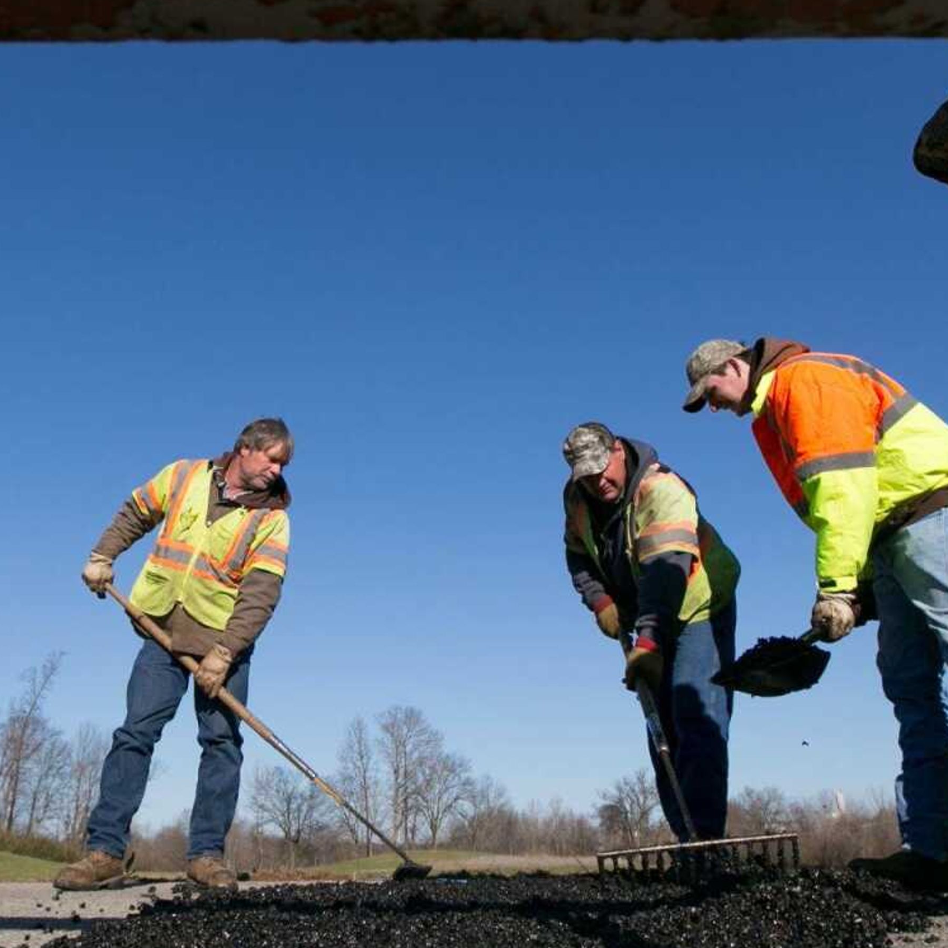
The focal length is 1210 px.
how long is the shovel at (x=268, y=734) actually, not in the image
Measure in feet. Number only. 5.5
Give me the depth of the shovel at (x=268, y=734). Measure in feet. Number only. 16.0
